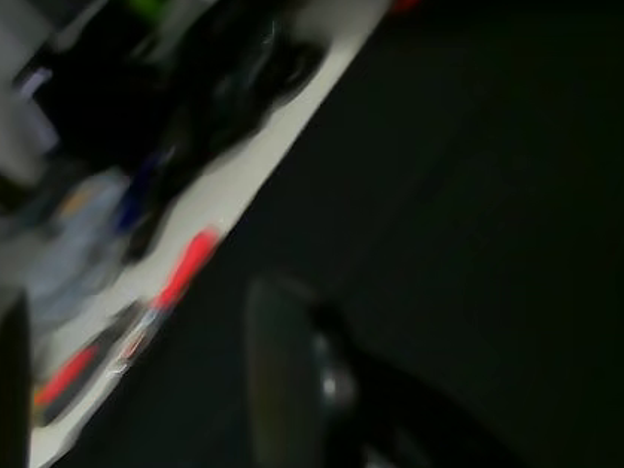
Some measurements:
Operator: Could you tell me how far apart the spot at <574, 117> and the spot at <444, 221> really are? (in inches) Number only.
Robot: 2.9
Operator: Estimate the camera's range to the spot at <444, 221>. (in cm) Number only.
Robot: 44.9
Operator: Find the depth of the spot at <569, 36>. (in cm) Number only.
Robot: 47.1
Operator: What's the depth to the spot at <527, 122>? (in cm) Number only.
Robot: 45.0
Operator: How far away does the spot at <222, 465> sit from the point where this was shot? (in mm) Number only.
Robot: 460
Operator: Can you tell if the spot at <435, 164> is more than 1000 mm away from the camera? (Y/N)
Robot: N.
